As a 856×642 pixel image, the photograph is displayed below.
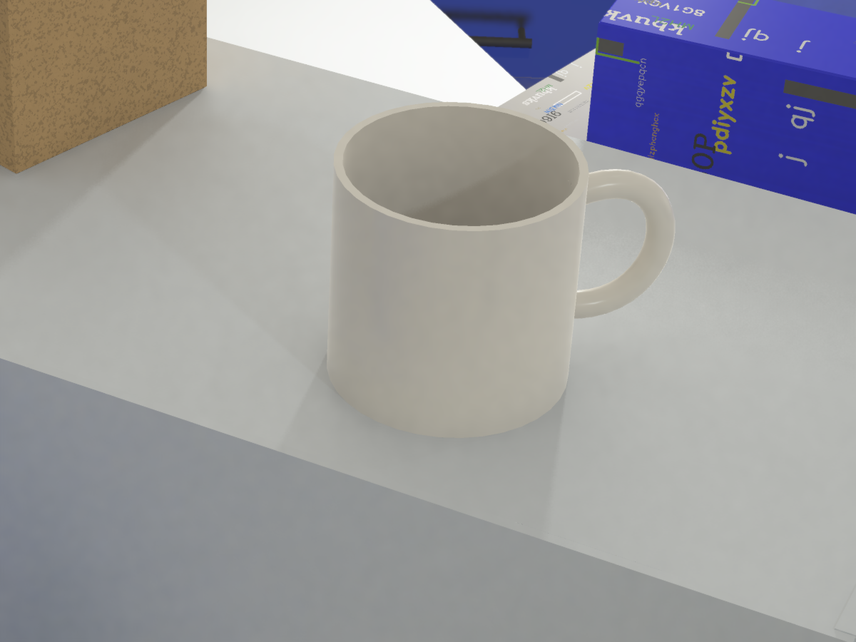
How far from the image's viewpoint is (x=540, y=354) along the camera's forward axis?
31.24 inches

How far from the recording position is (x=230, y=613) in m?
0.84

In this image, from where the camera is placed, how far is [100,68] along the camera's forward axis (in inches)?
36.83

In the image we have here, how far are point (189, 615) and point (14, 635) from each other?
0.09m

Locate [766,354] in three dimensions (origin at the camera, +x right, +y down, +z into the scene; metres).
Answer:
(0.119, 0.012, 0.848)

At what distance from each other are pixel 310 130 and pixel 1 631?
233 millimetres

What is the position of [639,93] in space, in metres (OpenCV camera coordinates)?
(0.090, -0.096, 1.020)

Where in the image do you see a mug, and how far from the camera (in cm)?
(468,290), 76.6 cm

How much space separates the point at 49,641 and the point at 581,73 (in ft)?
1.42

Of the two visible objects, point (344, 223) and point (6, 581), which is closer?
point (344, 223)

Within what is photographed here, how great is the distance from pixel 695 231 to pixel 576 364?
10.5cm

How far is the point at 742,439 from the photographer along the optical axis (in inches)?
31.73

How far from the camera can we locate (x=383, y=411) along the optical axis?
2.624 feet

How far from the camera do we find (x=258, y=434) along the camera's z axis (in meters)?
0.79

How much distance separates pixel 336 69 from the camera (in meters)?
1.58

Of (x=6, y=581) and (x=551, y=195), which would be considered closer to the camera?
(x=551, y=195)

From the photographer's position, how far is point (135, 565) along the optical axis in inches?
33.25

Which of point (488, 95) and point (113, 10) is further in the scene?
point (488, 95)
